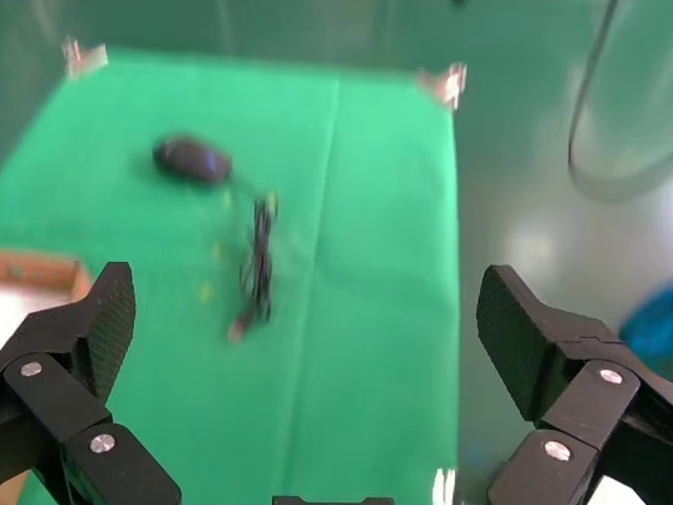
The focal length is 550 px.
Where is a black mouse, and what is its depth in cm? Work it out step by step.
Pixel: (188, 159)
Edges: (156, 147), (230, 169)
Size in pixels = √((230 − 156)² + (169 − 147)²) = 77 px
Real size ≈ 9.7 cm
Depth = focal length × real size ÷ size in pixels = 550 × 9.7 ÷ 77 = 69.3 cm
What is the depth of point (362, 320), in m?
0.56
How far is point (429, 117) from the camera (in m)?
0.73
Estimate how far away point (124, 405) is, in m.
0.51
